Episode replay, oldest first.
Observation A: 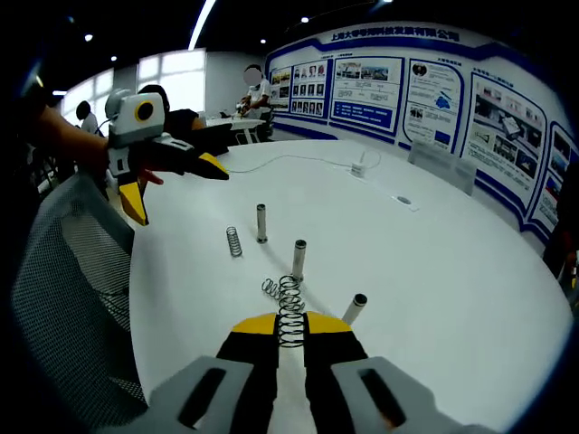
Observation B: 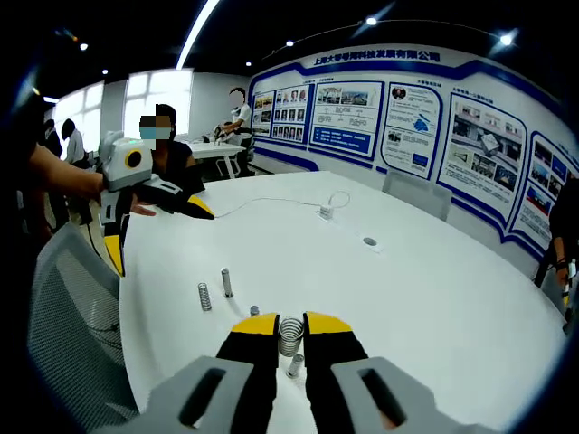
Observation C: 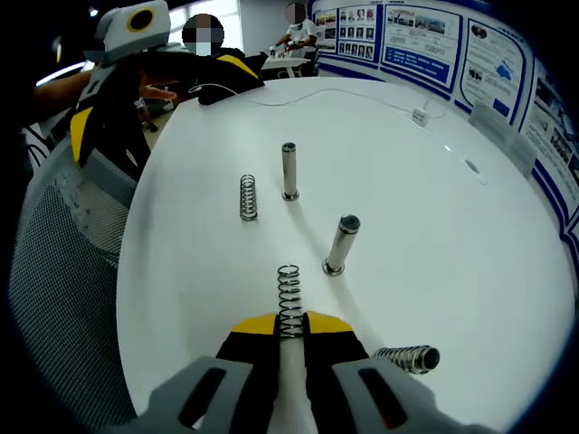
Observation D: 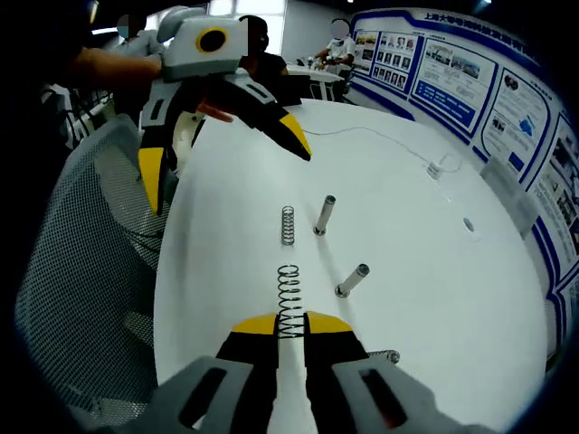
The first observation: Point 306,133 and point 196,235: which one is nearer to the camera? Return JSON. {"answer": "point 196,235"}
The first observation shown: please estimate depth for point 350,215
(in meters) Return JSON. {"answer_m": 0.357}
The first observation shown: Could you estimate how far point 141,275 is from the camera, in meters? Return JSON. {"answer_m": 0.195}
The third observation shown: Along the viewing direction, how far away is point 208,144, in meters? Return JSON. {"answer_m": 0.271}
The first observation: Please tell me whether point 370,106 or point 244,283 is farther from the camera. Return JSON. {"answer": "point 370,106"}
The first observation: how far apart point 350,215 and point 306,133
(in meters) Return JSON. {"answer_m": 3.409}
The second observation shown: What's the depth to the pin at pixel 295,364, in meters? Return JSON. {"answer_m": 0.163}
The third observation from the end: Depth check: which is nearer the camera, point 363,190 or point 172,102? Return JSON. {"answer": "point 363,190"}
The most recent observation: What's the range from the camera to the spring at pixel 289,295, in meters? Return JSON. {"answer_m": 0.192}
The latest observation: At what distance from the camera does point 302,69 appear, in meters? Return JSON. {"answer_m": 1.817}
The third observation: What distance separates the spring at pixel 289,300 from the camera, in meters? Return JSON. {"answer_m": 0.129}
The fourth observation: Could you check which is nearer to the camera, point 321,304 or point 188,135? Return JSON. {"answer": "point 321,304"}
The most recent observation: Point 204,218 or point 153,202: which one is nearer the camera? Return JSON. {"answer": "point 153,202"}
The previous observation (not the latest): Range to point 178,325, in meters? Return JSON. {"answer_m": 0.114}
